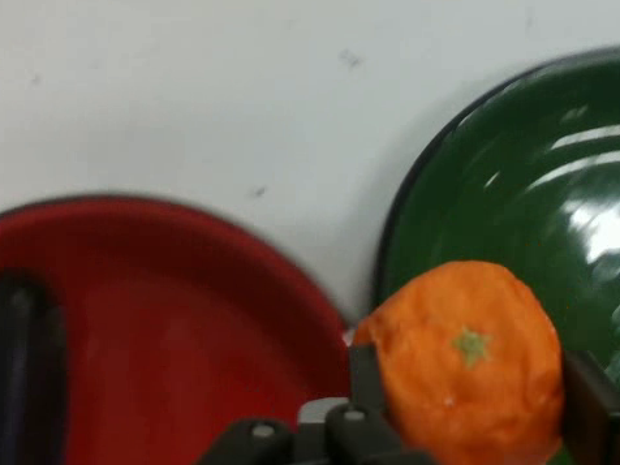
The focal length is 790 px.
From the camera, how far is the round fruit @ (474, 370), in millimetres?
166 millimetres.
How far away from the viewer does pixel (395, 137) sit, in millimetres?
358 millimetres.
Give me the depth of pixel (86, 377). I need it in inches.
13.2 inches.
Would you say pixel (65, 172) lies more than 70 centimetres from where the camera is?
No.
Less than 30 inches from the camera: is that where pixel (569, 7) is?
Yes.
